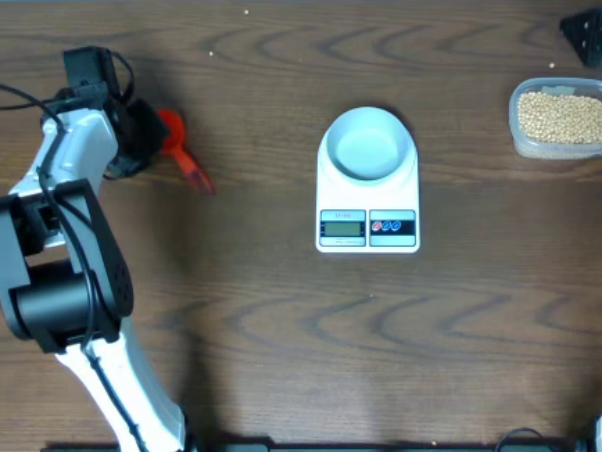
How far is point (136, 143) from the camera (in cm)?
83.8
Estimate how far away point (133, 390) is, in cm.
61.0
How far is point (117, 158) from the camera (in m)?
0.886
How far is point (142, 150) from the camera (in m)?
0.871
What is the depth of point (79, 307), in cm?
53.0
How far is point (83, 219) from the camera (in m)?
0.521
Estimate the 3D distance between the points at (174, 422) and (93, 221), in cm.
27.7
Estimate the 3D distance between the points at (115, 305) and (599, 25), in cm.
57.8
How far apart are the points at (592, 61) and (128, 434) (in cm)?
64.7
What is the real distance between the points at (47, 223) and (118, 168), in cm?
34.7
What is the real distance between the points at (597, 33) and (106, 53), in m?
0.581
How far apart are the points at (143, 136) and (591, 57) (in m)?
0.571
